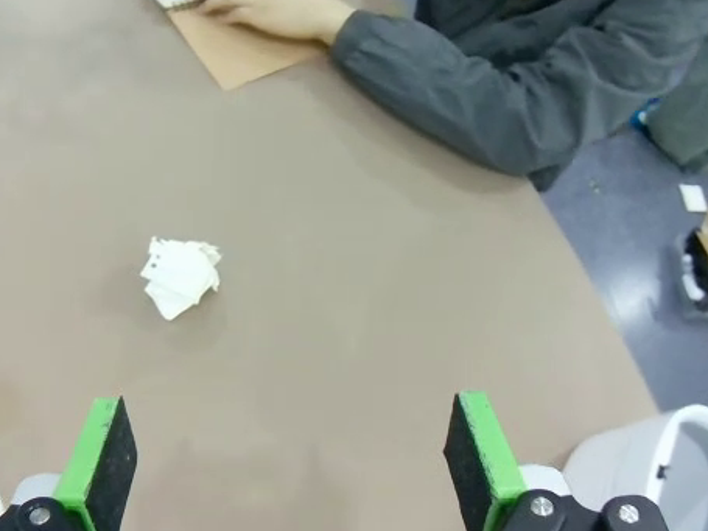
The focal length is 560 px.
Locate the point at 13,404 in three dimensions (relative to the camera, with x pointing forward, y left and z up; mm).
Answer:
(395, 277, -117)

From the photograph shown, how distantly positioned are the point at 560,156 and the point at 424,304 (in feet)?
0.722

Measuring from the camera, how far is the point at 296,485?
0.426m

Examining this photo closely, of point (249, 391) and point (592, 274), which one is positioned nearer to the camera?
point (249, 391)

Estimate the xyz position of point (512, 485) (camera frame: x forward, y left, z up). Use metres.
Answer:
(0.099, -0.031, -0.041)

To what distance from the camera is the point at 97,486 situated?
100mm

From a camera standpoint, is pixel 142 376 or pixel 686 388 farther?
pixel 686 388

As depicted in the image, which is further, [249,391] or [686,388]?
[686,388]

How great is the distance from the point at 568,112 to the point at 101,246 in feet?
1.533

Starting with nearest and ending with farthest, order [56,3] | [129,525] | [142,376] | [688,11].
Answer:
[129,525] < [142,376] < [688,11] < [56,3]

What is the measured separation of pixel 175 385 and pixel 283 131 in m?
0.273

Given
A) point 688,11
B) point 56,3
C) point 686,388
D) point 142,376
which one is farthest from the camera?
point 686,388

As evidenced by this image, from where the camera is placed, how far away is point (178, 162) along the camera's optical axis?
1.692ft

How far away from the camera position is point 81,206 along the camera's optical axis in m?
0.476

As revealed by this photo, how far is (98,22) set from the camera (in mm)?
566

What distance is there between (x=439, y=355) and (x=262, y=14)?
40.0cm

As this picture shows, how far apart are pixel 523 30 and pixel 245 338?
484 millimetres

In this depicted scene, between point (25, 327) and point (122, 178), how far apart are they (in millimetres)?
167

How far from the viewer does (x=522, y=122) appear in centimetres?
52.8

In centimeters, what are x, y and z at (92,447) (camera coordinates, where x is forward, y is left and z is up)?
(10.5, 5.4, -3.9)

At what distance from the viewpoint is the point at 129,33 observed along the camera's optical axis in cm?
56.8

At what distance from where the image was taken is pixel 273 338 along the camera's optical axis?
1.544ft

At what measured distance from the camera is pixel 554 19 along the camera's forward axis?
580mm
